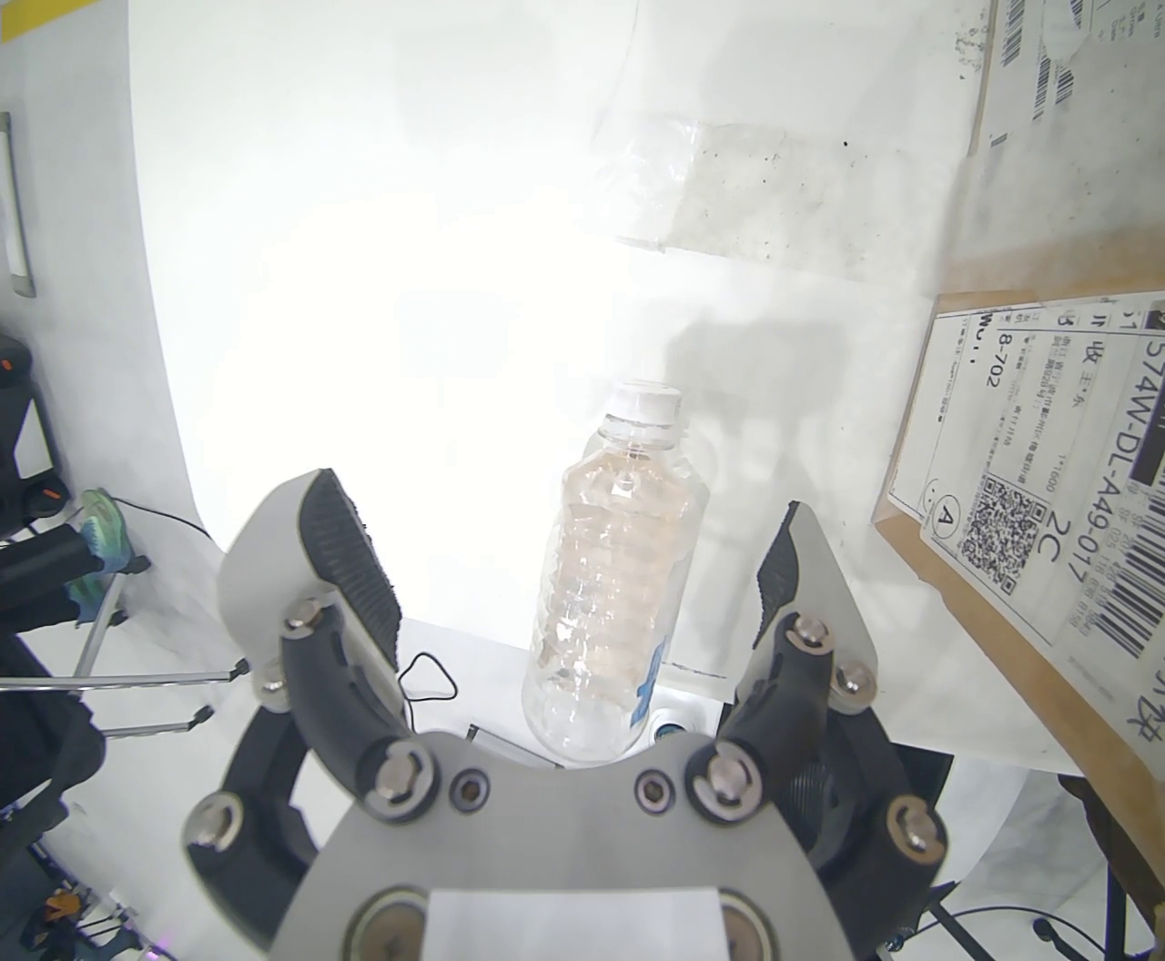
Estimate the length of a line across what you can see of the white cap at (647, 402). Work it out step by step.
Actual size ~ 2.5 cm
Opposite edges: (613, 396), (678, 409)
Size in pixels = sqrt((678 - 613)**2 + (409 - 396)**2) = 66 px
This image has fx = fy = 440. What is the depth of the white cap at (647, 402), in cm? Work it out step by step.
Depth = focal length * actual size / size in pixels = 440 * 2.5 / 66 = 16.7 cm
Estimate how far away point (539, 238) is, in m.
0.189
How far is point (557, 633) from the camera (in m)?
0.196
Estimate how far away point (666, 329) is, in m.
0.190
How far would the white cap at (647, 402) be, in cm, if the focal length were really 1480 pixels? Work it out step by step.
Depth = focal length * actual size / size in pixels = 1480 * 2.5 / 66 = 56.1 cm
